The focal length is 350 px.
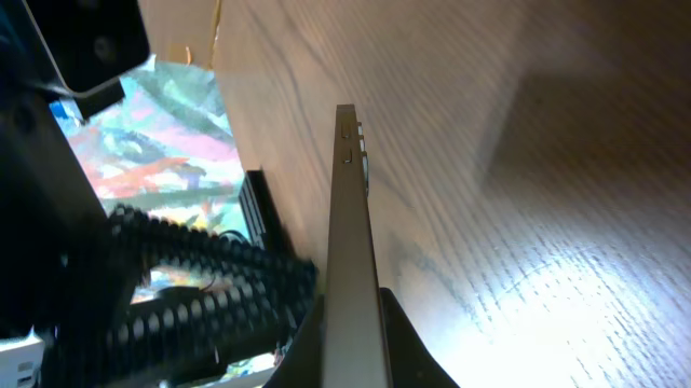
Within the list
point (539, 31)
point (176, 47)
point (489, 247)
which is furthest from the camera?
point (176, 47)

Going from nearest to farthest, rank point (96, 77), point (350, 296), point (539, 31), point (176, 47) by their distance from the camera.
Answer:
point (350, 296) < point (96, 77) < point (539, 31) < point (176, 47)

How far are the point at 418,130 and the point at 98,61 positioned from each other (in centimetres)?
17.6

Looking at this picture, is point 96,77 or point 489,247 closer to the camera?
point 96,77

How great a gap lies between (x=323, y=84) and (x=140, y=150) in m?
0.699

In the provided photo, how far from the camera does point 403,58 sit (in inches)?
9.57

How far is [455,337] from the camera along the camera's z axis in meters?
0.215

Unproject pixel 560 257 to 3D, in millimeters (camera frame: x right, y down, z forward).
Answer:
(101, 30, 161)

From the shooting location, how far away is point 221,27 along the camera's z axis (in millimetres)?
641

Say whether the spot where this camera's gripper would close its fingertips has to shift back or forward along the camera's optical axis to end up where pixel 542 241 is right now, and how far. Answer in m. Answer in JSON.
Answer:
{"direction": "forward", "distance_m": 0.073}

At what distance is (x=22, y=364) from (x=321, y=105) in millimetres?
313

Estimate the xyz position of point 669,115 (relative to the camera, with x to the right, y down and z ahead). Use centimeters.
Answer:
(12.0, -2.8, 12.7)

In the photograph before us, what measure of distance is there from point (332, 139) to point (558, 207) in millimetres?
207

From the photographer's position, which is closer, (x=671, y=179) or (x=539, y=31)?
(x=671, y=179)

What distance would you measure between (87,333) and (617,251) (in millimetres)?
193

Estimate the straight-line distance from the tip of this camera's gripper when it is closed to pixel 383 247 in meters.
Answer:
0.177

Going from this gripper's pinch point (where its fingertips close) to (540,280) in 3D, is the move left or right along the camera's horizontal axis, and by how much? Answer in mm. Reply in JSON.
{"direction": "right", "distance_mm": 97}

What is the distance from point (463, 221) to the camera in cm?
20.6

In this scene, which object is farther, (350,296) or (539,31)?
(539,31)

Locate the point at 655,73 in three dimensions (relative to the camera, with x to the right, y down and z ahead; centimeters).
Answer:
(11.7, -4.4, 12.9)

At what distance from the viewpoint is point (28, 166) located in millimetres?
98

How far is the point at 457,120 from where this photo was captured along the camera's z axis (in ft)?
0.679

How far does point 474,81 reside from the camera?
0.196 m

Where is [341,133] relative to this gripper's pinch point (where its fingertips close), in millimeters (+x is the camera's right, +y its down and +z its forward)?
(0, -57, 38)

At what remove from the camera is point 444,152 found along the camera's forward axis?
0.708 ft

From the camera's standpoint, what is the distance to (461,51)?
20.2 cm

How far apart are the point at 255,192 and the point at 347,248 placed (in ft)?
1.310
